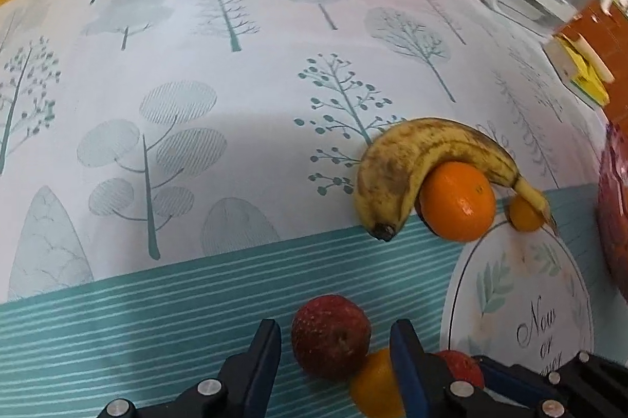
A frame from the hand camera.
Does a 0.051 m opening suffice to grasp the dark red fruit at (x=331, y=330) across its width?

Yes

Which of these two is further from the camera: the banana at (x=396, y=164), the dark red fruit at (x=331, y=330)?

The farther one is the banana.

